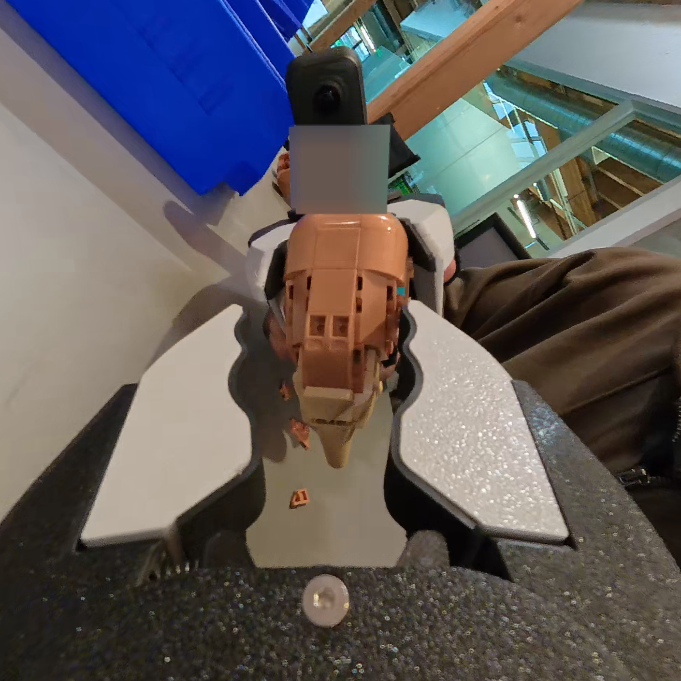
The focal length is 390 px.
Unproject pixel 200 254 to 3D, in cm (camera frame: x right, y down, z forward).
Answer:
(-9.7, -5.8, 26.1)

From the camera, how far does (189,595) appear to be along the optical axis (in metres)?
0.050

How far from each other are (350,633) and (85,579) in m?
0.038

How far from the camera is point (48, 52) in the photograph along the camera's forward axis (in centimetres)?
23.2

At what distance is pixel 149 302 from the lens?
199 millimetres

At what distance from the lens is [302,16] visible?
2.148 feet

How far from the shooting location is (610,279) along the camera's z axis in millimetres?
372

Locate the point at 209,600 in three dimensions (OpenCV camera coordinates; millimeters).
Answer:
(-17, 33, 49)

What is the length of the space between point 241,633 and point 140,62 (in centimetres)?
30.9

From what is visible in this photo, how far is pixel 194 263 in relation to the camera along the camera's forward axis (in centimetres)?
25.2

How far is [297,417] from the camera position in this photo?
261mm

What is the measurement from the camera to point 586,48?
3409 mm

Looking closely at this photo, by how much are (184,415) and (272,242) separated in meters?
0.110

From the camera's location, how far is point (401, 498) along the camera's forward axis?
74 mm

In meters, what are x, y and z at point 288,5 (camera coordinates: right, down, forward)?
(-0.090, -0.562, 0.644)

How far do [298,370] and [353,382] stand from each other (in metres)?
0.019

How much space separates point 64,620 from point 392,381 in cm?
40.2
